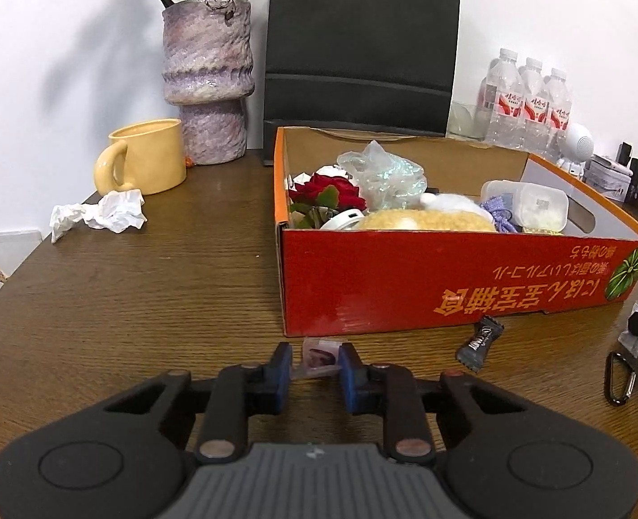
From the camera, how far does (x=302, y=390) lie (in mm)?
158

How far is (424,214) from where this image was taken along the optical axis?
0.20 metres

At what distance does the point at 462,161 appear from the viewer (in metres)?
0.37

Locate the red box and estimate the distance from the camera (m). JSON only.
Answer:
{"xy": [452, 282], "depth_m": 0.172}

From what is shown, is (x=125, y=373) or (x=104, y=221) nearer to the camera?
(x=125, y=373)

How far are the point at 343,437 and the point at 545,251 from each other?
0.501ft

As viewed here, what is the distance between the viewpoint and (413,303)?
0.18 meters

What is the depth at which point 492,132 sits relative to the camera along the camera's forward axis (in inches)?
19.16

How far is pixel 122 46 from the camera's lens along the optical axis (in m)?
0.42

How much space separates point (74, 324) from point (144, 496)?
19.6 cm

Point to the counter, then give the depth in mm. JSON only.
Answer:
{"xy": [161, 282], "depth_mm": 225}

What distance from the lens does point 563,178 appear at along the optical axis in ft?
1.02

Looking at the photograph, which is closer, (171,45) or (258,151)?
(171,45)

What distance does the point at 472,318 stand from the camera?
0.637 ft

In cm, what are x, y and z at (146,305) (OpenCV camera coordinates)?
(-11.6, 3.1, 20.3)

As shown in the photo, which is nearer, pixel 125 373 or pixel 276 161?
pixel 125 373

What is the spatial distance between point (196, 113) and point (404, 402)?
446mm

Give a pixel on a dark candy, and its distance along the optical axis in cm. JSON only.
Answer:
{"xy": [479, 342], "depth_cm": 17.8}

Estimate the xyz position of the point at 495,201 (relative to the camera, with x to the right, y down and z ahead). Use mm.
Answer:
(153, -51, 260)

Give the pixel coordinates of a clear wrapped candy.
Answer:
(318, 358)
